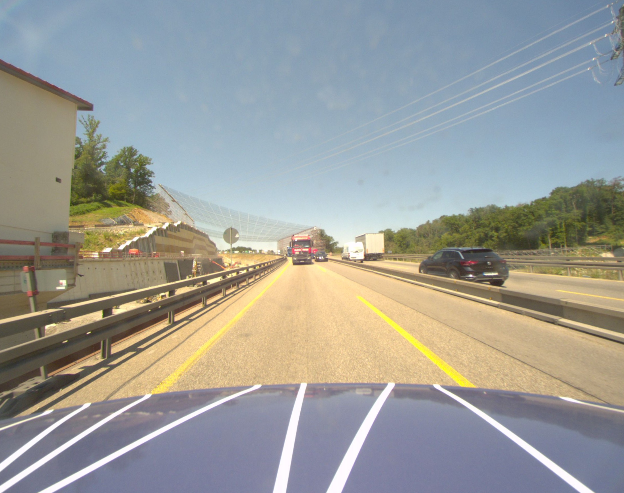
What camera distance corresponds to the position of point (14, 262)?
27.1 ft

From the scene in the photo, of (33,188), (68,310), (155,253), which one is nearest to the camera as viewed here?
(33,188)

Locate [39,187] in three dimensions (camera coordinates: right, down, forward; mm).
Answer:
(-10605, -2304, 9840)

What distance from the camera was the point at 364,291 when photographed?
10.6 meters

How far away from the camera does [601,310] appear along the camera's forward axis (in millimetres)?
6503

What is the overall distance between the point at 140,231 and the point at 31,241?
67.4 metres

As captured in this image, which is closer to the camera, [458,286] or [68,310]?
[458,286]

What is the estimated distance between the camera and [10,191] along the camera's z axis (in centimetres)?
881

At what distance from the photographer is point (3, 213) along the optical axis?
855 cm

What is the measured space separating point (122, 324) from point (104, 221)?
8783 centimetres

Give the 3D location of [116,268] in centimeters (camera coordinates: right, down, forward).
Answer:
(-3588, 417, 4631)

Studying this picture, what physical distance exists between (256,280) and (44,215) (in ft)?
32.9

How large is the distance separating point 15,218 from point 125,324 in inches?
369

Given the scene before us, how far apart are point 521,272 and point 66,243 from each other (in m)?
16.5

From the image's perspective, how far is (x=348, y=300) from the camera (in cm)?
878

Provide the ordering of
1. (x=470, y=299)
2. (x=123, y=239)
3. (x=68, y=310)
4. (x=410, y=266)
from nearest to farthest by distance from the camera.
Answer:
(x=470, y=299), (x=410, y=266), (x=68, y=310), (x=123, y=239)

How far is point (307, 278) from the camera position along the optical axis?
53.7 feet

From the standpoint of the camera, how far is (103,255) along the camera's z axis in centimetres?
4280

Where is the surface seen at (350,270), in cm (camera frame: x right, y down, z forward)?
(314, 201, 2124)

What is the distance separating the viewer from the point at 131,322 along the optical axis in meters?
4.09

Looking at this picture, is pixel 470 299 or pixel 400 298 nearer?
pixel 470 299

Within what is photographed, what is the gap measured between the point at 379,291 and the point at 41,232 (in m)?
13.5
